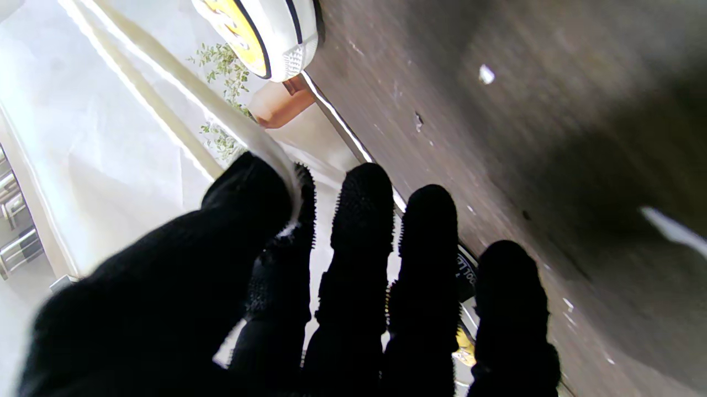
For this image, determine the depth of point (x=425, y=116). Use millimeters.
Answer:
It's about 114 millimeters away.
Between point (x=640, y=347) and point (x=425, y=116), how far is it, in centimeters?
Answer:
About 9.2 centimeters.
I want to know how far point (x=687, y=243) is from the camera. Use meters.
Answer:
It's roughly 0.044 meters from the lens.
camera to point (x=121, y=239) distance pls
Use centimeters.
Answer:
Estimated at 52.5 centimeters.
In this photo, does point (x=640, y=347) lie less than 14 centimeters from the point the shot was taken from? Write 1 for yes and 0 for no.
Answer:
1
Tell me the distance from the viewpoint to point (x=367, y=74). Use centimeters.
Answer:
15.1 centimeters.
